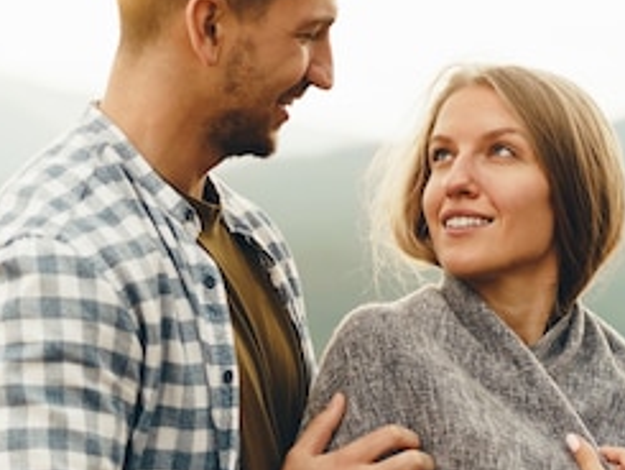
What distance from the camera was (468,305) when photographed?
2.88 metres

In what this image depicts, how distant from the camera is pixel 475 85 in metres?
2.97

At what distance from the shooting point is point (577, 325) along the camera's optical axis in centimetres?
300

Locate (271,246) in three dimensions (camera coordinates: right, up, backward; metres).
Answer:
(-0.07, -0.02, -3.10)

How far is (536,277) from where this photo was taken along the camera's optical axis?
2.97m

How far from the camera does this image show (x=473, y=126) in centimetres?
292

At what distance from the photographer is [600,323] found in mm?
3119

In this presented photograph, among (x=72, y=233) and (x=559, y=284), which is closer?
(x=72, y=233)

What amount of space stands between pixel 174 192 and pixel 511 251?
0.54m

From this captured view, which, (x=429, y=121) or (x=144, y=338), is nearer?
(x=144, y=338)

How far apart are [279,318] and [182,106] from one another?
0.42 metres

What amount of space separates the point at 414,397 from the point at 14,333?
2.11 ft

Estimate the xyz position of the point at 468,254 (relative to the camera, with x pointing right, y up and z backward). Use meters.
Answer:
(0.24, -0.03, -2.88)

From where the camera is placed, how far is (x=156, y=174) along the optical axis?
2.75 metres

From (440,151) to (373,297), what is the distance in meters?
0.44

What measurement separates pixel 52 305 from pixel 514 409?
769 millimetres

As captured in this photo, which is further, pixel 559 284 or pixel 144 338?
pixel 559 284

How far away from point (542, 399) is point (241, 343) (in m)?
0.46

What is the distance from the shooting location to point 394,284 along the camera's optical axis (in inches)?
132

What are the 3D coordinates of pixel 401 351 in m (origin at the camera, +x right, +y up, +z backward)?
(0.13, -0.17, -2.76)

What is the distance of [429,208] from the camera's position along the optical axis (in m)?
2.95
